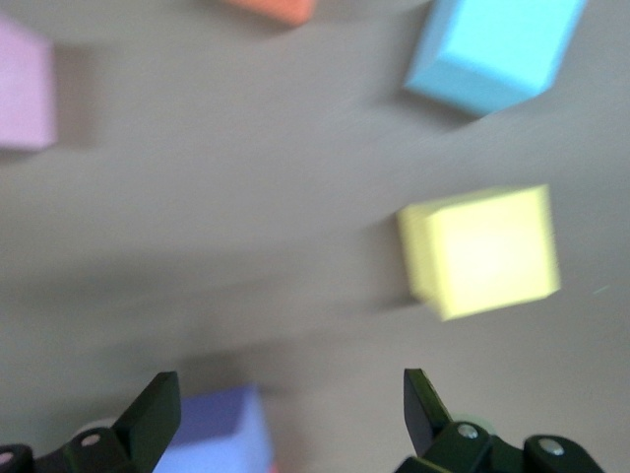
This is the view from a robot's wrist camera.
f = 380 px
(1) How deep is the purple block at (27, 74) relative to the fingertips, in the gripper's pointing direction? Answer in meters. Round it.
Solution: Roughly 0.08 m
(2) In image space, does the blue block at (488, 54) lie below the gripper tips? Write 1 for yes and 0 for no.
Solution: 0
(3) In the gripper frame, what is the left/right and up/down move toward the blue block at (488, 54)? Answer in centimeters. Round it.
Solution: 10 cm right, then 15 cm up
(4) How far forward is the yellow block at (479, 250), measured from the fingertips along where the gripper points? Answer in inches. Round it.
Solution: Roughly 2 in
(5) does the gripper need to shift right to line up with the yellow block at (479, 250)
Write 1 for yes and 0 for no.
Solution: 1
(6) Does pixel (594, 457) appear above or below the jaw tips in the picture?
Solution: Below
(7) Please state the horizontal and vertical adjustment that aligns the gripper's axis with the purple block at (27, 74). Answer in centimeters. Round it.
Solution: 16 cm left, then 15 cm up
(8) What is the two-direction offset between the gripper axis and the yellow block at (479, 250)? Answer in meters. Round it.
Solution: 0.10 m right, then 0.05 m up
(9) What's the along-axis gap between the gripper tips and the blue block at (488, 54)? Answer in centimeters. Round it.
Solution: Roughly 4 cm
